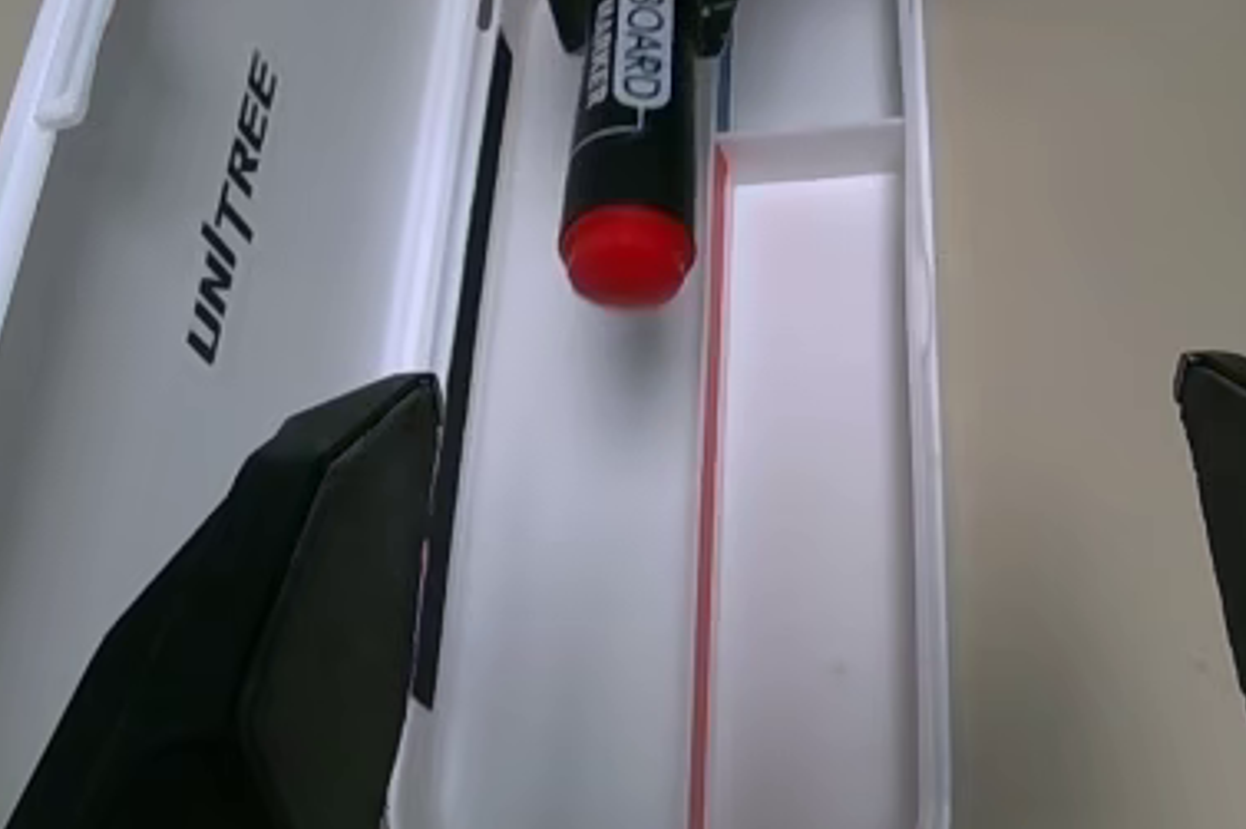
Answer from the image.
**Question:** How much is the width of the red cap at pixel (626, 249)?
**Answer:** around 1.8 centimeters

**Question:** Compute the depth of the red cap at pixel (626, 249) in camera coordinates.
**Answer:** around 18.4 centimeters

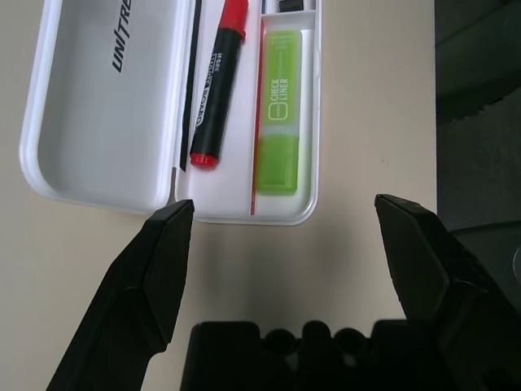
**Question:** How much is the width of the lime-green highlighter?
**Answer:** around 2.4 centimeters

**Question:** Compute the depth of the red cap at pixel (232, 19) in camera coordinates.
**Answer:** around 20.9 centimeters

